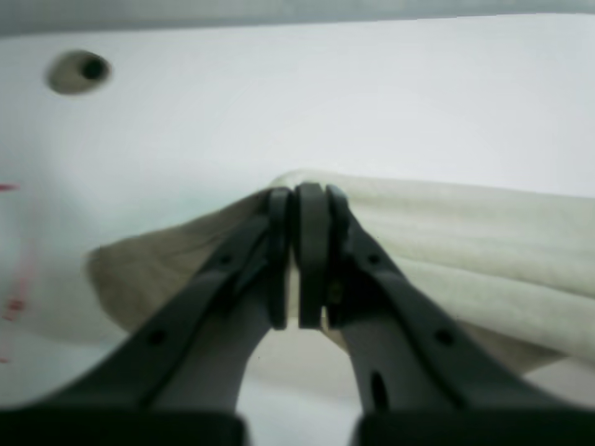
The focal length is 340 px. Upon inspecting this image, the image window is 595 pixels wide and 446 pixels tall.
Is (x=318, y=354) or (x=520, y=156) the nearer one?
(x=318, y=354)

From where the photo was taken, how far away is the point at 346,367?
22.7 centimetres

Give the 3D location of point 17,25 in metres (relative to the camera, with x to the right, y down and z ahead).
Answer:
(-0.382, -0.269, 0.463)

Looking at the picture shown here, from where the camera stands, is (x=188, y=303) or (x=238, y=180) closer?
(x=188, y=303)

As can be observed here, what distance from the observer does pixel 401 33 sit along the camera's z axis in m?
0.415

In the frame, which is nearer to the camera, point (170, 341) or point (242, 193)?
point (170, 341)

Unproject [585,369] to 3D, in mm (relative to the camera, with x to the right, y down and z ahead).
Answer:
(186, 95, 209)

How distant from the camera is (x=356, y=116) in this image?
1.130 ft

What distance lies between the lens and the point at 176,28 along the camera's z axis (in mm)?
452

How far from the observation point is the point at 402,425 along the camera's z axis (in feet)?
0.125

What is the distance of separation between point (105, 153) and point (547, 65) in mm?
482

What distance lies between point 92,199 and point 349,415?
10.77 inches

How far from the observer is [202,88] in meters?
0.372

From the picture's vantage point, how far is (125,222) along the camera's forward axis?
28.8 cm

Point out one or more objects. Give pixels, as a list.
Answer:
- fabric (521, 248)

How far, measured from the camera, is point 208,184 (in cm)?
30.6

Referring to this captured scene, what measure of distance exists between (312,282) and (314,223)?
0.056 feet

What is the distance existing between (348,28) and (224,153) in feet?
0.804
